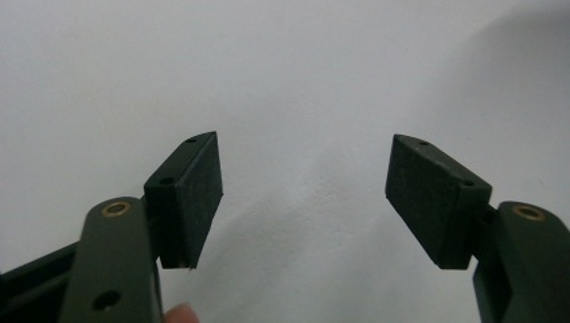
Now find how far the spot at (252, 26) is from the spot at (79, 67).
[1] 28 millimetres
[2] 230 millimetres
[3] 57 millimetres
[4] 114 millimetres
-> 4
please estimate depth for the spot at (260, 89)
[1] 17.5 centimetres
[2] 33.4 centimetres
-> 1
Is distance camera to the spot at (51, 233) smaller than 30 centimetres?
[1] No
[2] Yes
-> 2
